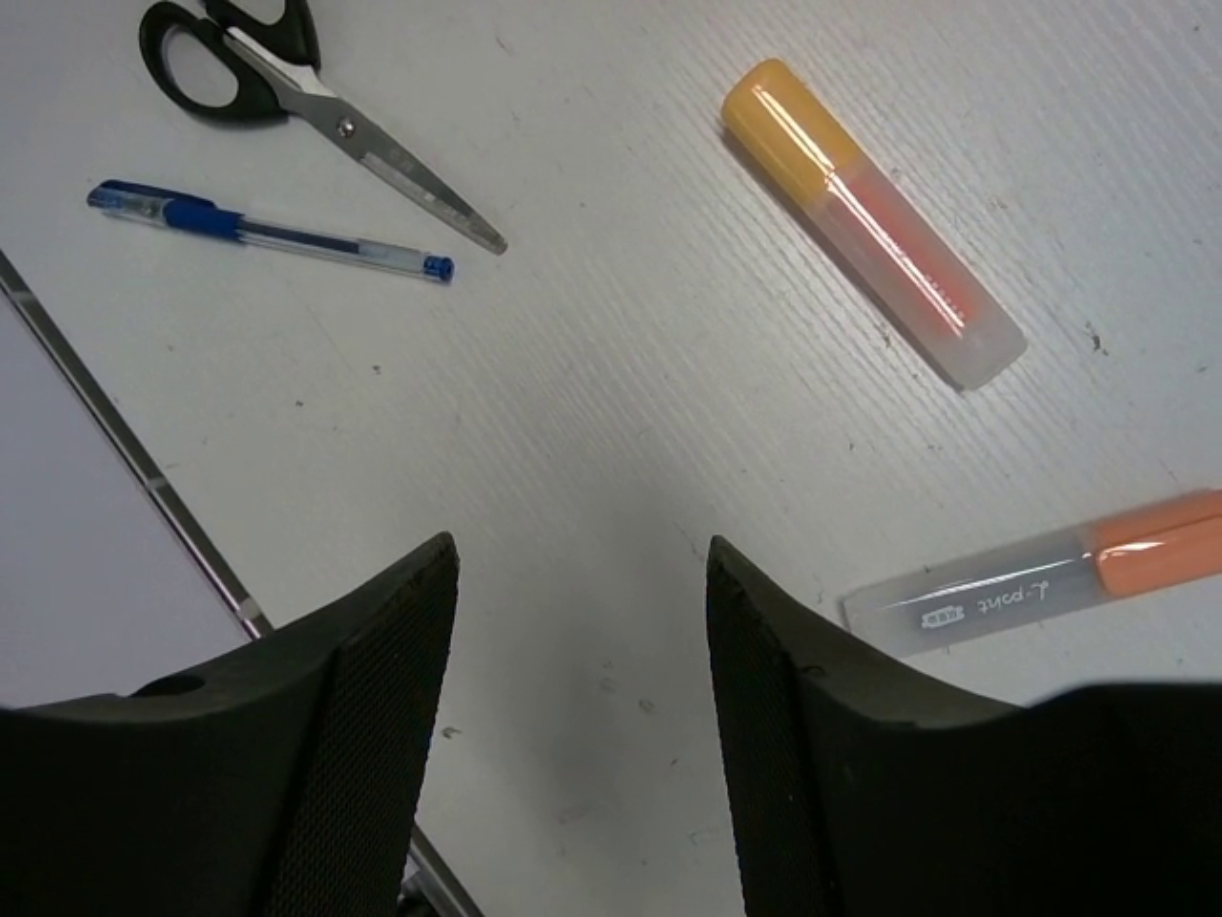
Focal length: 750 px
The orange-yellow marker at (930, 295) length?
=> Roughly 4.6 inches.
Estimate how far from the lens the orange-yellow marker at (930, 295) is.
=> About 8.7 inches from the camera.
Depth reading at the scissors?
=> About 10.5 inches.
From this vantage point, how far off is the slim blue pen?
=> 11.0 inches.
